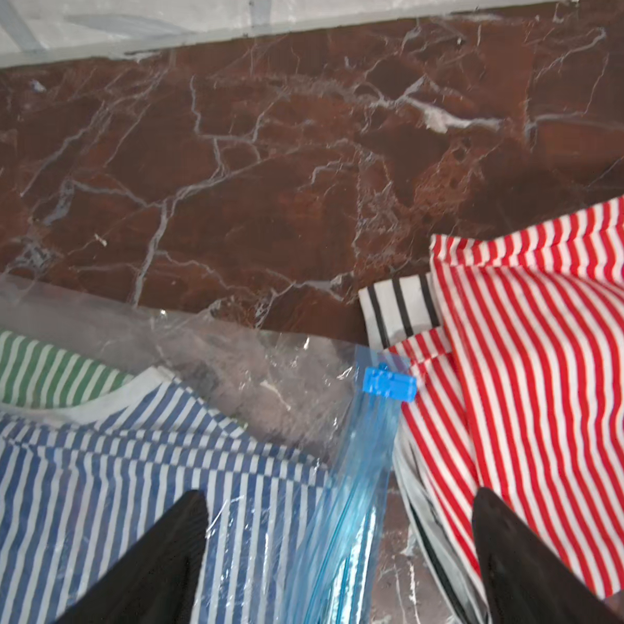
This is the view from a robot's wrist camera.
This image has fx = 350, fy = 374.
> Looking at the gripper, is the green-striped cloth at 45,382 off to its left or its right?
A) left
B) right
A)
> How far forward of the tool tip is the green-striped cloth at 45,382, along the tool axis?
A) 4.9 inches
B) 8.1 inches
A)
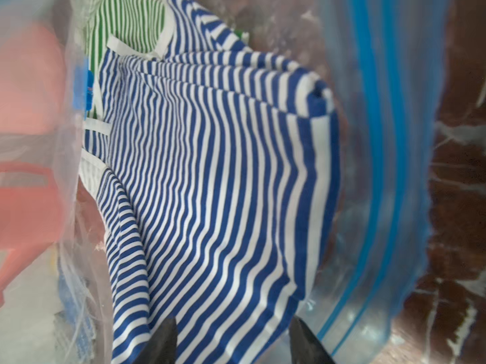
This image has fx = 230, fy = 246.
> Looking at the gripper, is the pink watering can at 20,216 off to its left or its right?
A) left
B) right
A)
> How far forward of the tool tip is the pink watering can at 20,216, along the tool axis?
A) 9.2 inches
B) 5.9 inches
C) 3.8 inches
A)
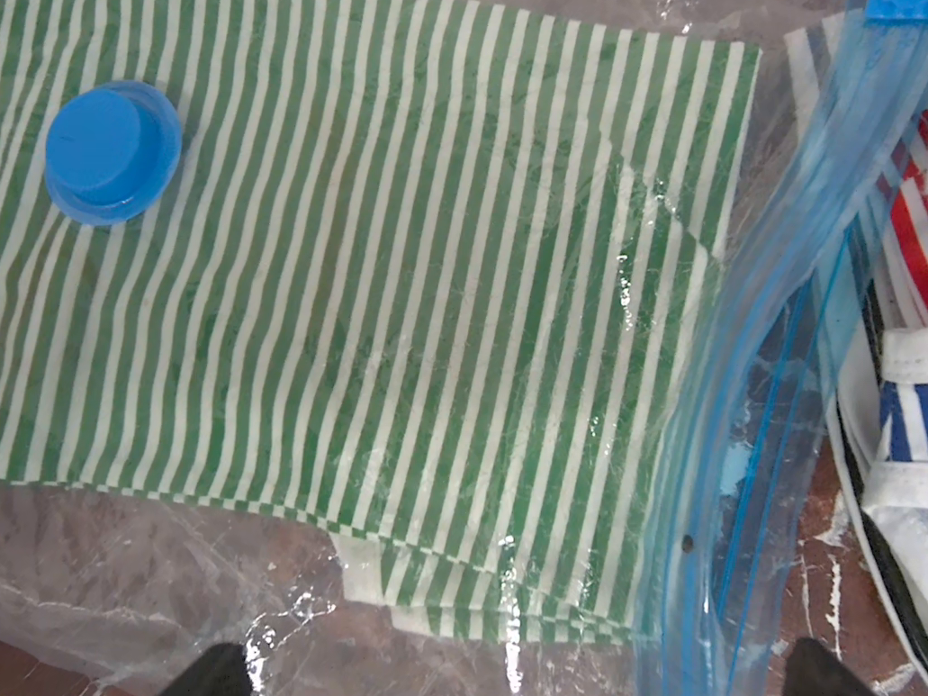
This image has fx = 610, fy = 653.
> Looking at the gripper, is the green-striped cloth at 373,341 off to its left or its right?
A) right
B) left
B)
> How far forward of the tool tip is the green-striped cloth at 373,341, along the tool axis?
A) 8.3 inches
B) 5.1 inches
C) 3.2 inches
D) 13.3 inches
B)
